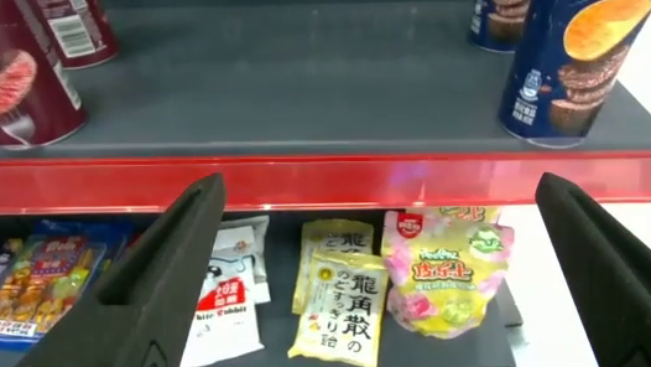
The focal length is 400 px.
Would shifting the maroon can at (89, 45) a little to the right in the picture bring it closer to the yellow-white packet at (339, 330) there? yes
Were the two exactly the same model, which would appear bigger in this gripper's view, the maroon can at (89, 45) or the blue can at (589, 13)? the blue can
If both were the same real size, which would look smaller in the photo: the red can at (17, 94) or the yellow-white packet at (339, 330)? the yellow-white packet
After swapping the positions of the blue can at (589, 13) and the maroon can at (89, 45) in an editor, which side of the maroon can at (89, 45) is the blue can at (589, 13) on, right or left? left
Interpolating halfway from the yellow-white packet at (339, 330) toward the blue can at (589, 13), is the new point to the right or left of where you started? right
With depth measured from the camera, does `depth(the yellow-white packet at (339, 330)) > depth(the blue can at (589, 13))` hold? yes
